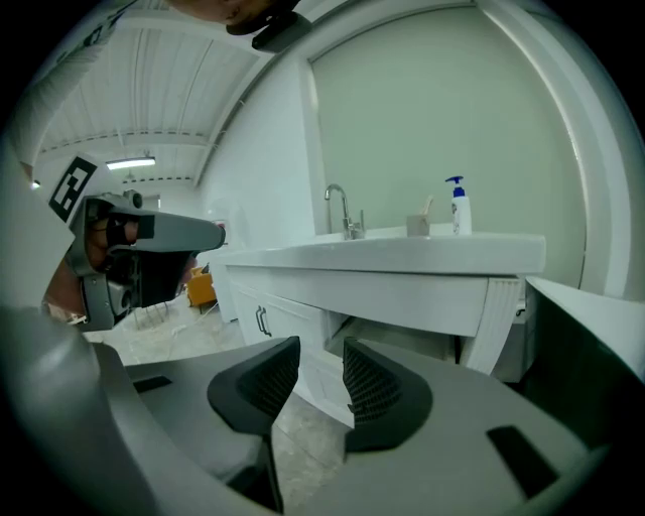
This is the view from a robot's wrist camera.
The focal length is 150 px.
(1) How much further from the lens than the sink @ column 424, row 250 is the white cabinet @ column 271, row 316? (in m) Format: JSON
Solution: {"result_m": 0.330}
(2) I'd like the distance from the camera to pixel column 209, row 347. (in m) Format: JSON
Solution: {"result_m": 1.117}
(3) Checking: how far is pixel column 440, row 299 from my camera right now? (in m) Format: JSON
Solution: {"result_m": 0.186}
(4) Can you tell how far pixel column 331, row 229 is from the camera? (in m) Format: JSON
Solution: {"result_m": 1.028}
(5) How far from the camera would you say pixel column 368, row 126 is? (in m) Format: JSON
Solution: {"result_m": 0.737}
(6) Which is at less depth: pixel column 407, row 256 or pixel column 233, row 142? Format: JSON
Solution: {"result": "pixel column 407, row 256"}
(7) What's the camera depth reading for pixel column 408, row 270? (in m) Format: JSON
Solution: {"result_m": 0.205}
